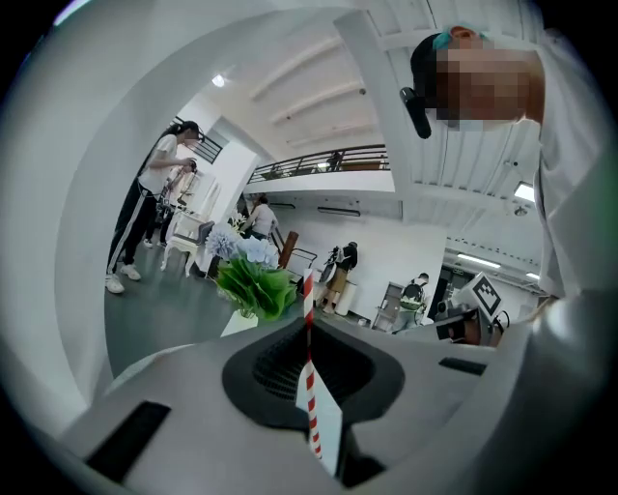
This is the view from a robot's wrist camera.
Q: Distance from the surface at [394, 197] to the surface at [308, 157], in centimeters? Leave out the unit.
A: 276.6
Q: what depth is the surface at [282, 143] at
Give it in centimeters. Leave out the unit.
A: 597.3
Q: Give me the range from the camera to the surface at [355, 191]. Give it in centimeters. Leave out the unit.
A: 254.9
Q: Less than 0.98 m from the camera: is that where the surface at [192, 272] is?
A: no
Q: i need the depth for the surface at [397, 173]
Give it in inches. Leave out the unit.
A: 68.2
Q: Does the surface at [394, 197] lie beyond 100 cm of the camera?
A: yes
